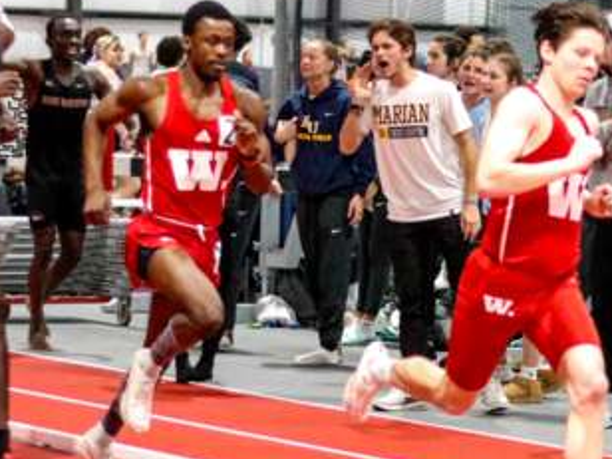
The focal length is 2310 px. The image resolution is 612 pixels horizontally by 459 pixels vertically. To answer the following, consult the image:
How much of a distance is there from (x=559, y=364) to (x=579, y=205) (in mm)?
570

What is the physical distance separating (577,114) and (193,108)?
2.24 metres

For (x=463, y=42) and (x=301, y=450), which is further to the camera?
(x=463, y=42)

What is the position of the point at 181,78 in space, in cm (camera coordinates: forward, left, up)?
(1002, 54, 65)

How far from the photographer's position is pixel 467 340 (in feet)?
27.2

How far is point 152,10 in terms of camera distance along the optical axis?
116 feet

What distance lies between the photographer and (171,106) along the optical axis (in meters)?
9.90

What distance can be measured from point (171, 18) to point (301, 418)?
77.1ft

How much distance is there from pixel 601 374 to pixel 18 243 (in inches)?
387

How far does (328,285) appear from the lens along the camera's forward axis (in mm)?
14529

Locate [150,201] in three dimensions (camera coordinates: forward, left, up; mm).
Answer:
(9756, 656, 117)

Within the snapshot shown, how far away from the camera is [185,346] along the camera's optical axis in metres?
9.46

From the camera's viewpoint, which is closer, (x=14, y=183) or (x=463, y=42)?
(x=463, y=42)

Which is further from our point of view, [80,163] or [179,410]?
[80,163]

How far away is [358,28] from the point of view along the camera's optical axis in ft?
113

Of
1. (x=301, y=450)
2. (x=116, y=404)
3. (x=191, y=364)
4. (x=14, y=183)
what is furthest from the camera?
(x=14, y=183)

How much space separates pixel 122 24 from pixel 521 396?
22.4m

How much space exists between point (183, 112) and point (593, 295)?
312cm

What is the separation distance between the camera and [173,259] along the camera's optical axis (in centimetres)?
960

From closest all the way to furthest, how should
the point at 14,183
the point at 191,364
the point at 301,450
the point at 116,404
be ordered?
the point at 116,404, the point at 301,450, the point at 191,364, the point at 14,183

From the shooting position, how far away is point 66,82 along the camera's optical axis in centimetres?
1496

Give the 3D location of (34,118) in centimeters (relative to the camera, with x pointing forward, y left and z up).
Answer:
(1498, 175, 72)

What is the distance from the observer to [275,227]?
17.1 meters
